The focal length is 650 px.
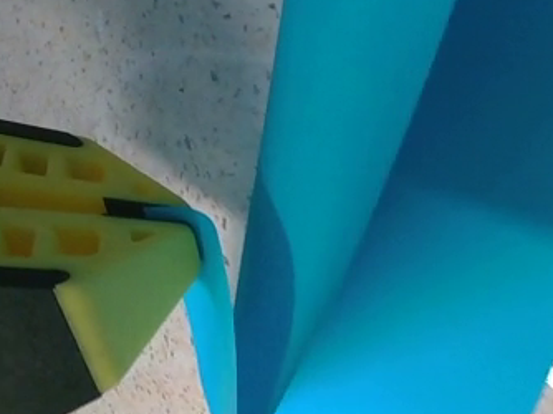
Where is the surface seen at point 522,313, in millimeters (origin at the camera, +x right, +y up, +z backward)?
(45, -19, -114)

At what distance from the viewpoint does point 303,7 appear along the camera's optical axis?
0.151 meters

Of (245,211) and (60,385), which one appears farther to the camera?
(245,211)

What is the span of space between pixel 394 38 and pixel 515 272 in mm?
52

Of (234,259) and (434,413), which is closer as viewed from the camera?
(434,413)

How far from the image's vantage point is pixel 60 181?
0.523 feet

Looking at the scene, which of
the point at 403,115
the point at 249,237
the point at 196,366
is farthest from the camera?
the point at 196,366

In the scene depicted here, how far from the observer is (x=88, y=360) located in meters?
0.143

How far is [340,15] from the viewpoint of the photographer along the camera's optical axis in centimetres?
14.1

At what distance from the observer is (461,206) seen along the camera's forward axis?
0.123 meters

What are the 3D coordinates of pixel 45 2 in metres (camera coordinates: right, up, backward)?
(-0.097, 0.086, -0.293)

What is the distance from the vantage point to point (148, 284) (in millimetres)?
150

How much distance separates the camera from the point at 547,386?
0.111 meters

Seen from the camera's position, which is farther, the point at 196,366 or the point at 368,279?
the point at 196,366

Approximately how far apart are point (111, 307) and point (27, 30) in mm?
218

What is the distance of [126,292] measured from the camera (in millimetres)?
144

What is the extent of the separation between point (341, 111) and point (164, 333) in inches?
5.23

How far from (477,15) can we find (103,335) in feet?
0.324

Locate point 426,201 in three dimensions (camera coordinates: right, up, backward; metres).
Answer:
(0.030, 0.001, -0.130)

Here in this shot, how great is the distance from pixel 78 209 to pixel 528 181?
0.103 m

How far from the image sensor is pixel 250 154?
0.180 m

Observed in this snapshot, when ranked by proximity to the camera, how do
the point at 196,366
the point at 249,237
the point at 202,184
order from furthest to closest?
the point at 196,366 → the point at 202,184 → the point at 249,237

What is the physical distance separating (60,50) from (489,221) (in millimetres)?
224
